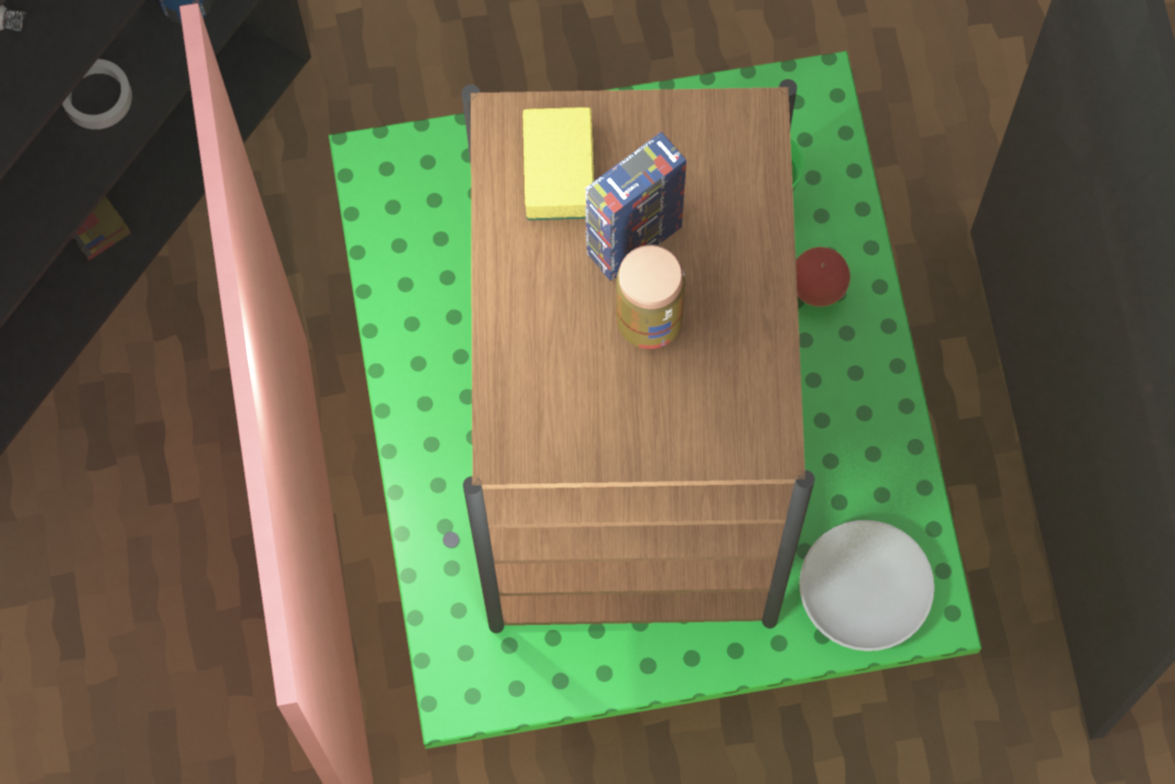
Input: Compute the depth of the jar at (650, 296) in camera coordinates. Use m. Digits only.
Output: 2.48
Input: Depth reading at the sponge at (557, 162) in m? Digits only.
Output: 2.61
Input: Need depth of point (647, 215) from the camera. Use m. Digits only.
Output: 2.53
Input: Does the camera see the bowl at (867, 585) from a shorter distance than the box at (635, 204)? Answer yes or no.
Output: no
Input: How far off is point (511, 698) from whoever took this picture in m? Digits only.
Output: 3.09
